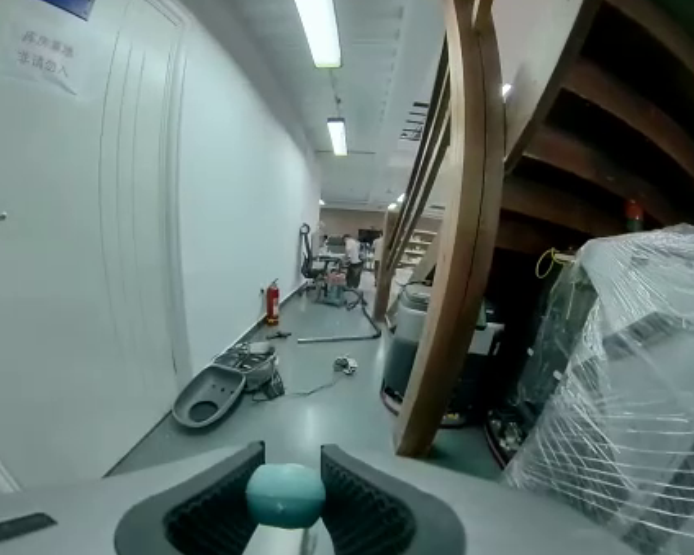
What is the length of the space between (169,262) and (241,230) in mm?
1089

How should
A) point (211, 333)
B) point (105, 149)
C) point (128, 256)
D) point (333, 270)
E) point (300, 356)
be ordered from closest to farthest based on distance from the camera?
point (105, 149) → point (128, 256) → point (211, 333) → point (300, 356) → point (333, 270)

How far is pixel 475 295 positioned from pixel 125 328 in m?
1.553

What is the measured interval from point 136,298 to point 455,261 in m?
1.431

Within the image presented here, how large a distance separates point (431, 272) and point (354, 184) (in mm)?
4063

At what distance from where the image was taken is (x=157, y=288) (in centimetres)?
105.5

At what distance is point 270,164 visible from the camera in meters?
2.760

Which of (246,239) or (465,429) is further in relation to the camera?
(246,239)

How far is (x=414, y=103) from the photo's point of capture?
3403mm

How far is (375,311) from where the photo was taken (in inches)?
144.98

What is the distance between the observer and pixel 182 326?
1.235 meters

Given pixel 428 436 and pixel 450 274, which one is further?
pixel 428 436

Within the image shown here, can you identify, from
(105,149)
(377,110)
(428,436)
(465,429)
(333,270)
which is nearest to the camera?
(105,149)

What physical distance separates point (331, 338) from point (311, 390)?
113.2 cm

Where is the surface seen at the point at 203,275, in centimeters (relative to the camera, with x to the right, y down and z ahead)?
(-101.3, -3.7, 157.7)

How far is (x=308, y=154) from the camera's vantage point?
4.668m

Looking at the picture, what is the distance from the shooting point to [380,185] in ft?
17.775

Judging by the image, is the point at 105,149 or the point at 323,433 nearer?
the point at 105,149

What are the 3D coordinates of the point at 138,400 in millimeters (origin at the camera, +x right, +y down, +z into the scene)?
(-1043, 608, 864)

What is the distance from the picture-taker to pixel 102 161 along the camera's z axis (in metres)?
0.655

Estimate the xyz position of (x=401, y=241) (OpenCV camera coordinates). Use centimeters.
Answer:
(59.4, -39.1, 274.8)

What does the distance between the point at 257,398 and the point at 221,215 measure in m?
1.432

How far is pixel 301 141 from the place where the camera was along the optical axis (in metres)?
4.089
